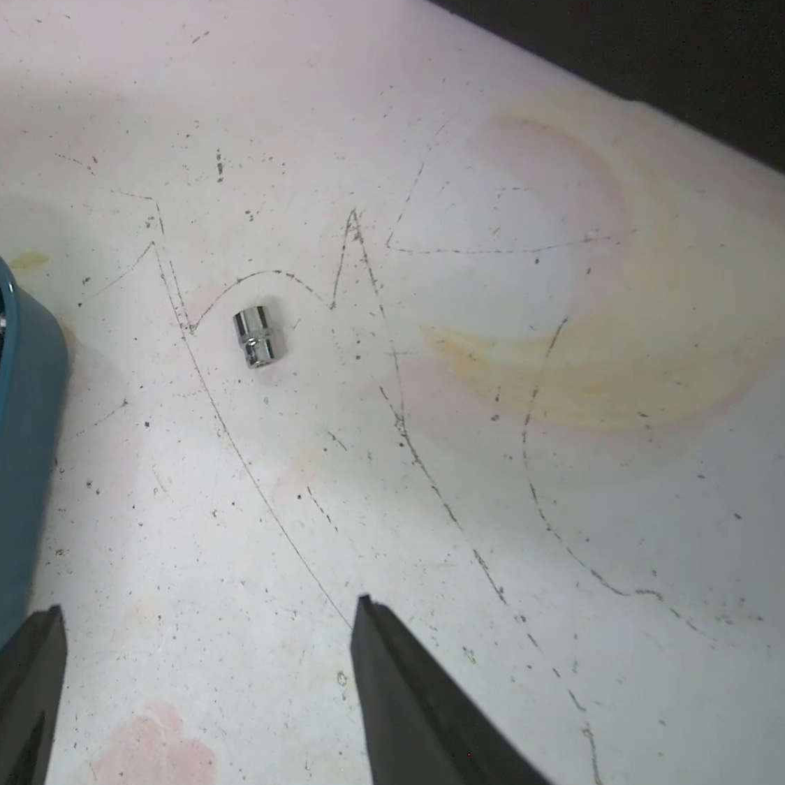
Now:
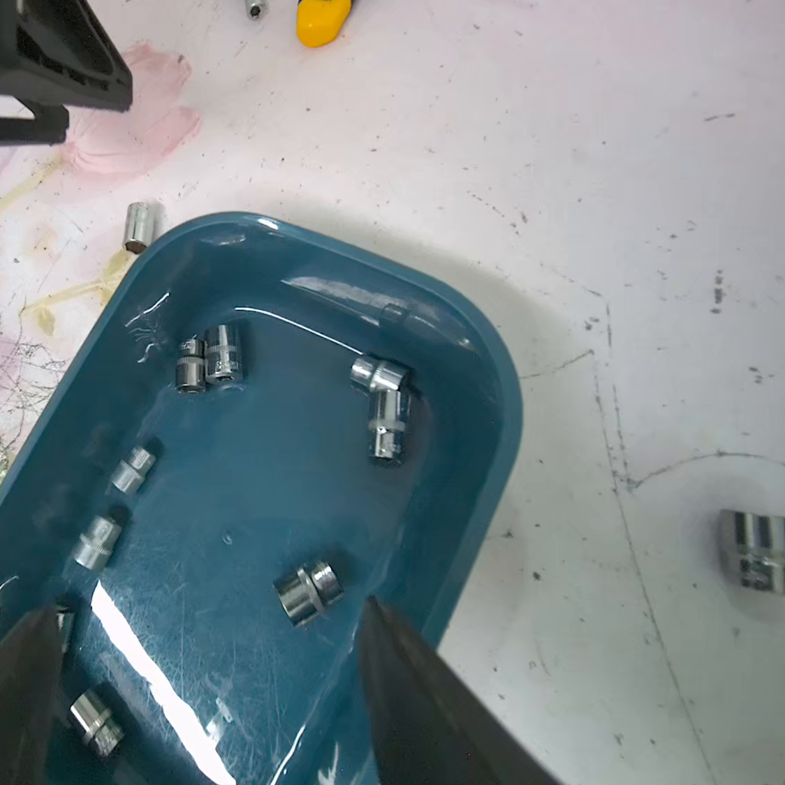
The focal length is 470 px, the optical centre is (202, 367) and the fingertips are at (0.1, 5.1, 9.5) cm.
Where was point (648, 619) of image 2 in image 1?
[217, 419]
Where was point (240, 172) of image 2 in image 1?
out of view
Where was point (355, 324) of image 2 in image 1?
out of view
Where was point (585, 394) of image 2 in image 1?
[154, 276]
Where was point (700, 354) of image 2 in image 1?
[216, 215]
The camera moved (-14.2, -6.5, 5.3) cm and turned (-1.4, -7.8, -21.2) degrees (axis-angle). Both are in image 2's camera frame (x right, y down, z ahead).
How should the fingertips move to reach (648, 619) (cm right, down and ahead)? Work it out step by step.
Same point in image 1: (217, 419)
Lens distortion: small
Without the rotation = (217, 419) rotated by (1.4, 7.8, 21.2) degrees = (262, 422)
Shift in x = 262 − 648 = -386 px
Pixels from centre = 262 − 202 = 60 px
Depth = (focal length × move right − pixels from centre × move ahead) / shift = (470 × (-14.2) − 60 × 5.3) / (-386) = (-6674 − 318) / (-386) = -6992 / (-386) = 18.1 cm
Right of the camera ≈ 17.2 cm
Down from the camera ≈ 9.1 cm
From the fingertips = (right, down, depth) − fingertips = (17.2, 9.1, 18.1) − (0.1, 5.1, 9.5) = (17.1, 4.0, 8.6) cm
If I closed now, would that point be between the fingertips? no
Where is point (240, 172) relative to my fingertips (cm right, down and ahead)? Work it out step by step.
Same point in image 1: out of view, so can't triangulate
Estimated depth ≈ 29.5 cm
Right of the camera ≈ 2.4 cm
Down from the camera ≈ -11.4 cm
From the fingertips = (right, down, depth) − fingertips = (2.4, -11.4, 29.5) − (0.1, 5.1, 9.5) = (2.3, -16.5, 20.0) cm
If I closed now, would that point be between the fingertips? no
